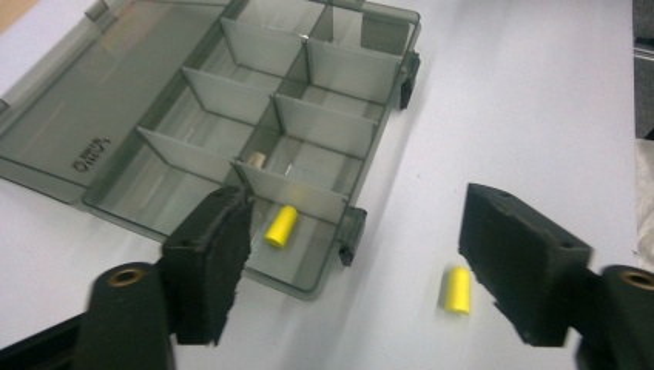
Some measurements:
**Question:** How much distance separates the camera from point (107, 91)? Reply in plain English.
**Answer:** The camera's distance to point (107, 91) comes out to 255 mm.

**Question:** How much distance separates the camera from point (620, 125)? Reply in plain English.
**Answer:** The camera's distance to point (620, 125) comes out to 233 mm.

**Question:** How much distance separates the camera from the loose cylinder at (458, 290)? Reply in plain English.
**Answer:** The camera's distance to the loose cylinder at (458, 290) comes out to 177 mm.

